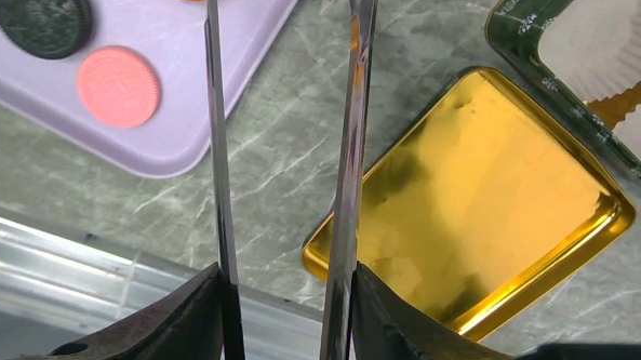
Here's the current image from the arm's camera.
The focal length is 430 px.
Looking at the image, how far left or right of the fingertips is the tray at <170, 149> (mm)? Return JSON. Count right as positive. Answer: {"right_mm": -79}
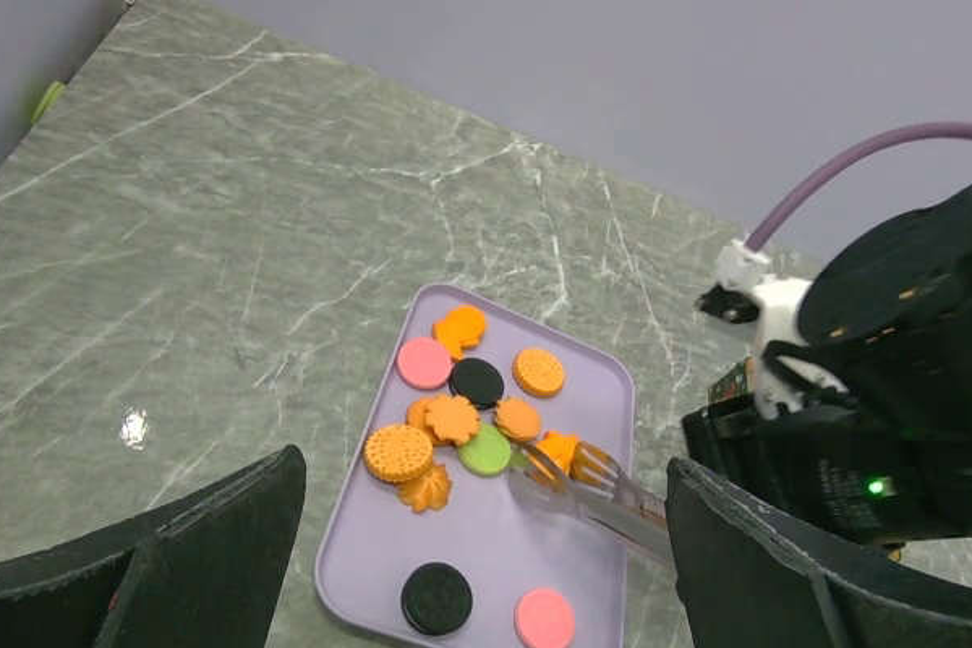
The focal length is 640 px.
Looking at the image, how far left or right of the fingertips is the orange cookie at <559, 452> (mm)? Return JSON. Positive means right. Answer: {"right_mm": 44}
